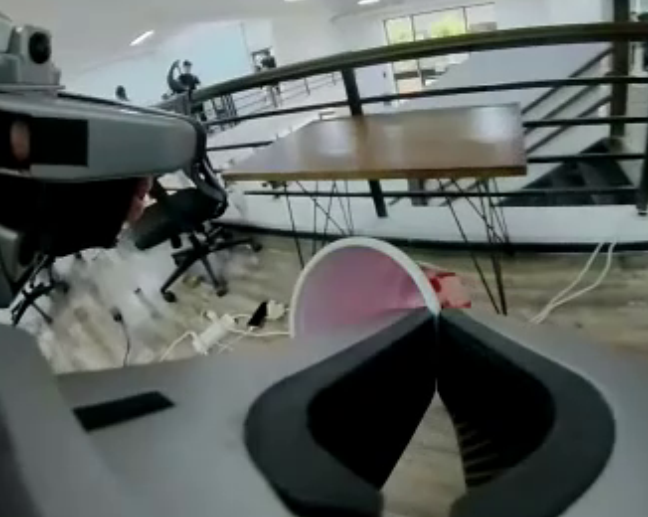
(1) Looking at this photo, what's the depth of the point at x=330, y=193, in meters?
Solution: It's about 1.83 meters away.
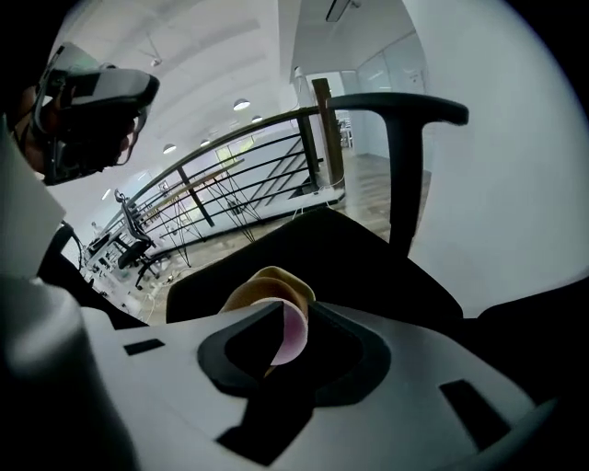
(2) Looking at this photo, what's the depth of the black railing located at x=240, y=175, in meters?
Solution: It's about 1.45 meters away.
